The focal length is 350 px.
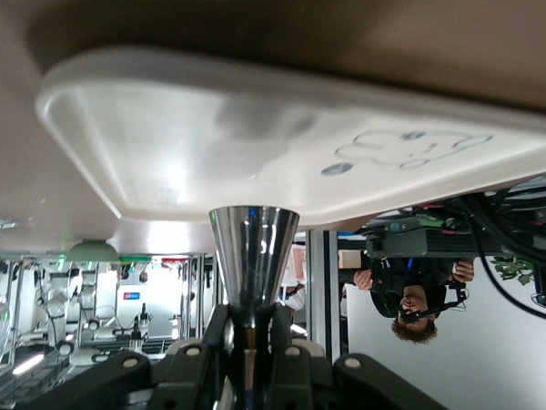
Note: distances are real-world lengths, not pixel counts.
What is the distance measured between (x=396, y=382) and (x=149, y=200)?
269 mm

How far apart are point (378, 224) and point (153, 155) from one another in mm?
435

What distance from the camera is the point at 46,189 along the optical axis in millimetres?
285

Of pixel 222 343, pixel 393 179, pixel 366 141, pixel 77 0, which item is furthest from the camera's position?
pixel 393 179

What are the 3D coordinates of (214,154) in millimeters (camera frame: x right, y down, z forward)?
(-32, -27, 190)

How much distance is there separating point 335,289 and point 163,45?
19.51 inches

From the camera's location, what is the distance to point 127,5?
0.083 m

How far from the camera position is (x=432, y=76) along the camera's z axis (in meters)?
0.116

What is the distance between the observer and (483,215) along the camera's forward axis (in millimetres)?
296

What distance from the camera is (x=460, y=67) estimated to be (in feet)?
0.365

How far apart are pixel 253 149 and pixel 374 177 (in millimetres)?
101

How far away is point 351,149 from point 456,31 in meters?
0.091

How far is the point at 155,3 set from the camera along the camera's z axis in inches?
3.25

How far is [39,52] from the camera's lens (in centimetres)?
10.1

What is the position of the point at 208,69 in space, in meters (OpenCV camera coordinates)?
(-0.017, -0.036, 0.094)

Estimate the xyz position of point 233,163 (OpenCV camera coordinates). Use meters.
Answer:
(-0.023, -0.024, 0.206)

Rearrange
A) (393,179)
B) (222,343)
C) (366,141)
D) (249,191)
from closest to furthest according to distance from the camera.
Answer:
(222,343), (366,141), (393,179), (249,191)

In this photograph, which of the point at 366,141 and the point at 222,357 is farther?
the point at 366,141

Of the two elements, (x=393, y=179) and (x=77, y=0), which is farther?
(x=393, y=179)

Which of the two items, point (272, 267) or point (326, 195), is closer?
point (272, 267)

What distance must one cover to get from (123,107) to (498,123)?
139 millimetres

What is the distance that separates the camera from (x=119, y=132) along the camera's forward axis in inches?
6.04

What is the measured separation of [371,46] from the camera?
10.0 centimetres
